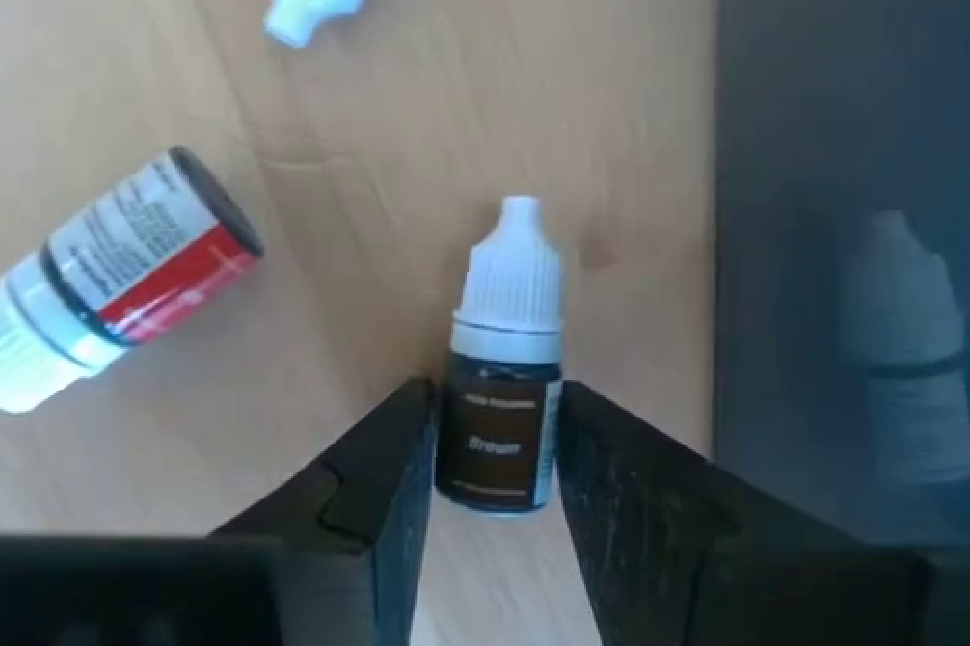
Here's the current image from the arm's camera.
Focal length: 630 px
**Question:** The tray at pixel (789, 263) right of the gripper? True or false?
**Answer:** true

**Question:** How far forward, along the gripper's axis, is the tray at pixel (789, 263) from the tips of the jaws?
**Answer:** Estimated 1.6 cm.

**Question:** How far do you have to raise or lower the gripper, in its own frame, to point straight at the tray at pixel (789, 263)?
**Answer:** The gripper should go 2.3 cm up.

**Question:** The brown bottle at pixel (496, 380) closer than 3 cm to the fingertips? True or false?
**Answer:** true

